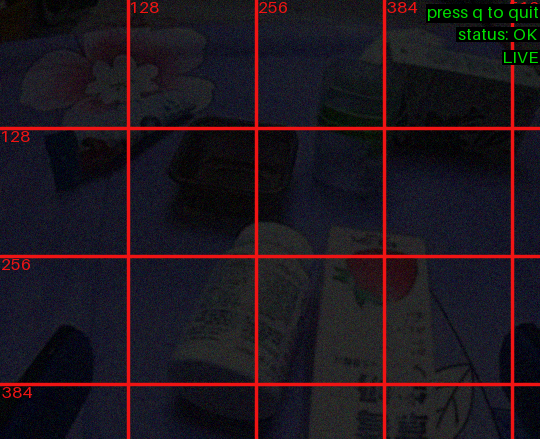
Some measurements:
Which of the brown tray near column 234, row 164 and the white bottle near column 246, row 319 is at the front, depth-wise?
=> white bottle
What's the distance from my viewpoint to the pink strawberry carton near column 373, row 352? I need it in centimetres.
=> 19.1
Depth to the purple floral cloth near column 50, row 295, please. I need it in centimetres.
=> 24.5
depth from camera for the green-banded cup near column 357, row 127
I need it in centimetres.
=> 28.8
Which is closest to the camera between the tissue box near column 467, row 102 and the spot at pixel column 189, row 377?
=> spot at pixel column 189, row 377
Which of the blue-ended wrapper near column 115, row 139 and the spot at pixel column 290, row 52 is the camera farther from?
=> spot at pixel column 290, row 52
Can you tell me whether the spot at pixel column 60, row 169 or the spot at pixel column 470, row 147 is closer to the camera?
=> spot at pixel column 60, row 169
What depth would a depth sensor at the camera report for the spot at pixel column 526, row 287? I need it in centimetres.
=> 26.8
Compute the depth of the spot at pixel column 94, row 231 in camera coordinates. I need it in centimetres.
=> 28.2
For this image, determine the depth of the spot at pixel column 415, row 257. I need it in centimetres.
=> 22.8
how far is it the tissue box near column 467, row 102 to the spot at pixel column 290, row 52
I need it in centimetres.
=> 18.2
